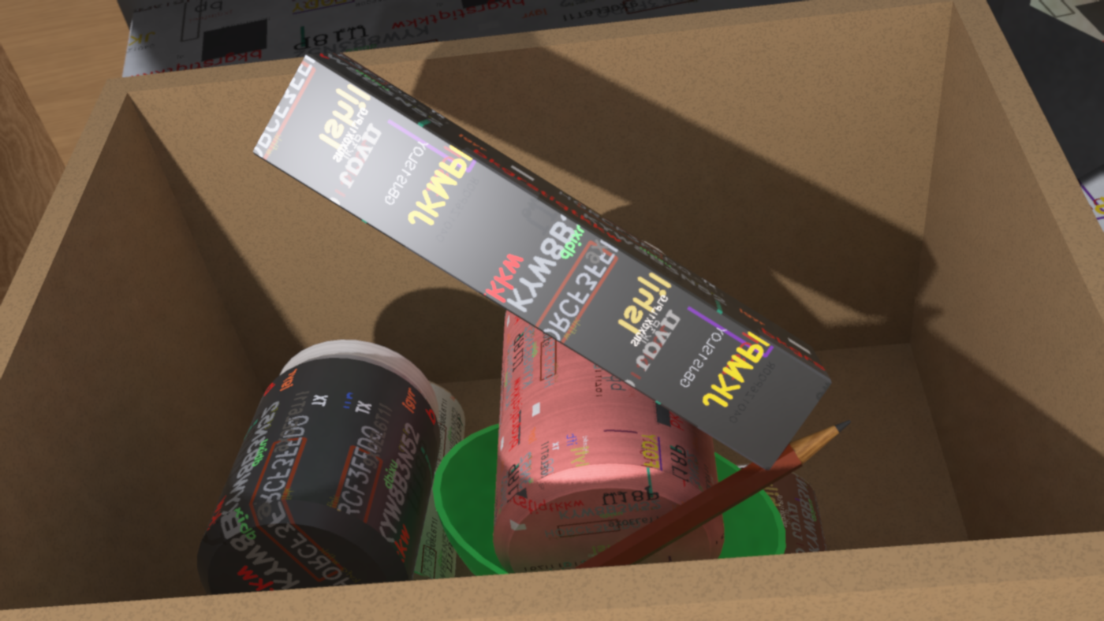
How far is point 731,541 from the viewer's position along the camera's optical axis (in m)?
0.51

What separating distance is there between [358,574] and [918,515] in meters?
0.29

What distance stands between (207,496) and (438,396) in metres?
0.13

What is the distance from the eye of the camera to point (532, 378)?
1.518 feet

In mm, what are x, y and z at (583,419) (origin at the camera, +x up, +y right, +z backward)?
(-40, 11, -432)

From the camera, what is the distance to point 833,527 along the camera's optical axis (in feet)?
1.92

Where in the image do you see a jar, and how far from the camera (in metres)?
(328, 477), 0.444 metres

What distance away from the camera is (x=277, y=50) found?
98.2cm

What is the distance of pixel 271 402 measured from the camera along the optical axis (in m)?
0.49

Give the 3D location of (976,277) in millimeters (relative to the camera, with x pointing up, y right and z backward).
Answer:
(15, 185, -515)

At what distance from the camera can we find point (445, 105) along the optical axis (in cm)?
55.1

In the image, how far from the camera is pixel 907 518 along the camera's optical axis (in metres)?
0.58

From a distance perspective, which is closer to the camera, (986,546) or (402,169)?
(986,546)

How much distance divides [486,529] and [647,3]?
22.93 inches

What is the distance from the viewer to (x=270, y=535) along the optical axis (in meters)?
0.43

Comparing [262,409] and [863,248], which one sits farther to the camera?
[863,248]

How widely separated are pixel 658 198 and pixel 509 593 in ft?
0.98
